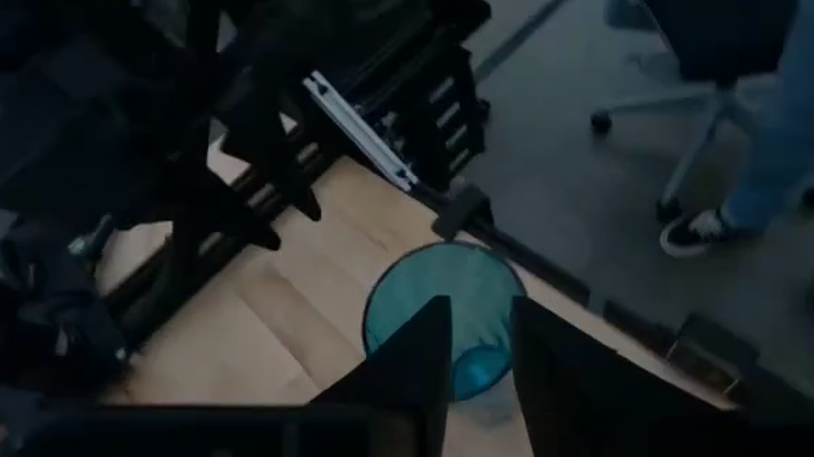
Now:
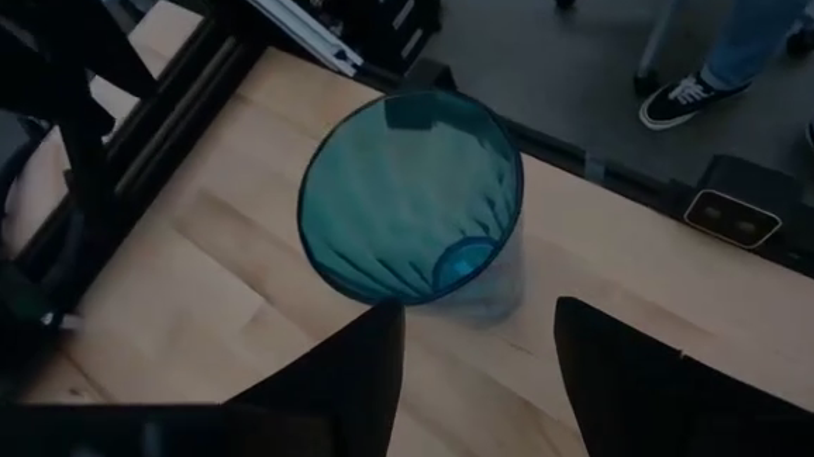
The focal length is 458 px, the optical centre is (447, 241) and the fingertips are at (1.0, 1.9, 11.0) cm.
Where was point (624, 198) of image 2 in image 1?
[619, 331]
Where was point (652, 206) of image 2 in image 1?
[643, 341]
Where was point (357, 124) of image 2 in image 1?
[413, 260]
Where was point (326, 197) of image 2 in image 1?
[385, 309]
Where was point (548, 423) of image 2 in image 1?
out of view
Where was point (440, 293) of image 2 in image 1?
[460, 397]
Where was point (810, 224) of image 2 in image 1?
[760, 384]
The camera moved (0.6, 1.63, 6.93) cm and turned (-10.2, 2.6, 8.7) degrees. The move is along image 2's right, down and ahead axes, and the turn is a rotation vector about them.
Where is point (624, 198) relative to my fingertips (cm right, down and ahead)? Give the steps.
In image 1: (619, 331)
Lens distortion: small
With the camera's turn undone = (619, 331) rotated by (10.2, -2.6, -8.7) degrees = (599, 223)
Disparity in x = 599 − 624 = -25 px
Pixels from centre = 599 − 447 = 152 px
Depth = (focal length × move right − pixels from centre × move ahead) / disparity = (458 × 0.6 − 152 × 6.93) / (-25) = (274.8 − 1053.36) / (-25) = -778.56 / (-25) = 31.1 cm
Right of the camera = (x − centre x) × depth / focal length = (624 − 447) × 31.1 / 458 = 12.0 cm
Down from the camera = (y − centre y) × depth / focal length = (198 − 241) × 31.1 / 458 = -2.9 cm
From the fingertips = (right, down, depth) − fingertips = (12.0, -2.9, 31.1) − (1.0, 1.9, 11.0) = (11.0, -4.8, 20.1) cm
If I closed now, would that point be between the fingertips? no
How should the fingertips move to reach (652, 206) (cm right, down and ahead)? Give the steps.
In image 1: (643, 341)
Lens distortion: small
With the camera's turn undone = (643, 341) rotated by (10.2, -2.6, -8.7) degrees = (622, 229)
Disparity in x = 622 − 652 = -30 px
Pixels from centre = 622 − 447 = 175 px
Depth = (focal length × move right − pixels from centre × move ahead) / disparity = (458 × 0.6 − 175 × 6.93) / (-30) = (274.8 − 1212.75) / (-30) = -937.95 / (-30) = 31.3 cm
Right of the camera ≈ 14.1 cm
Down from the camera ≈ -2.5 cm
From the fingertips = (right, down, depth) − fingertips = (14.1, -2.5, 31.3) − (1.0, 1.9, 11.0) = (13.1, -4.4, 20.3) cm
If I closed now, would that point be between the fingertips? no
